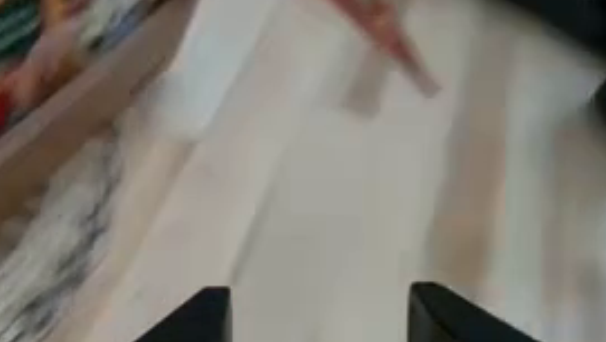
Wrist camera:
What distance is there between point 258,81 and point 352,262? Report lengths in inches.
4.9 inches
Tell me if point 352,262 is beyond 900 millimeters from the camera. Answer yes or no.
no
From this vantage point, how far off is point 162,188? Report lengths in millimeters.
349 millimeters
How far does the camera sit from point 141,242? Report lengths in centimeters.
32.6 centimeters
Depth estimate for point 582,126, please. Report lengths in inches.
21.5 inches
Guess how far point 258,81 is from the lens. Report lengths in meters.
0.425 meters
